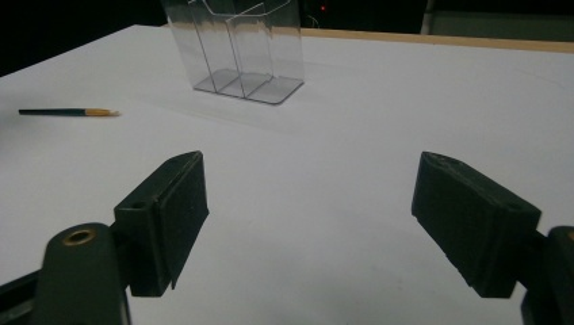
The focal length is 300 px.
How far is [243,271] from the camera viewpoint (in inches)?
6.41

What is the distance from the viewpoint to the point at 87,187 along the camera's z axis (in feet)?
0.772

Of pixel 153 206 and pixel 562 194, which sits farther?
pixel 562 194

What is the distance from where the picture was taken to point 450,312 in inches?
5.29

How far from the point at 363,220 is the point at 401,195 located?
3.2 centimetres

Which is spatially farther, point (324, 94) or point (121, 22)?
point (121, 22)

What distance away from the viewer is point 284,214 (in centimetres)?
19.0

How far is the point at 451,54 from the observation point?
1.104 feet

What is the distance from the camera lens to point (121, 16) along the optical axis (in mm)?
1212

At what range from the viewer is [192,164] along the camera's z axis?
8.8cm

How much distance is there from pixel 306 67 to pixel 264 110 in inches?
4.02

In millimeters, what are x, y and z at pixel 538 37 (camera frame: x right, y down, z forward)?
(1025, -510, 1192)

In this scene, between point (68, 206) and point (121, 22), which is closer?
point (68, 206)

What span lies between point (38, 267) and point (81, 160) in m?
0.112

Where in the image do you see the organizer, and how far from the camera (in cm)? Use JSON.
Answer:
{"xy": [244, 46], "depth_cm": 26.7}

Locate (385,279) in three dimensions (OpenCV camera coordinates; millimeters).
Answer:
(50, 60, 150)

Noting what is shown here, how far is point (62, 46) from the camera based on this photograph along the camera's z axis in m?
1.033

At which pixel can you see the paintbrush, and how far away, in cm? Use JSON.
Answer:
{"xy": [67, 113], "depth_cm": 33.5}

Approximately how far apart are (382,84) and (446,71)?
7.2cm
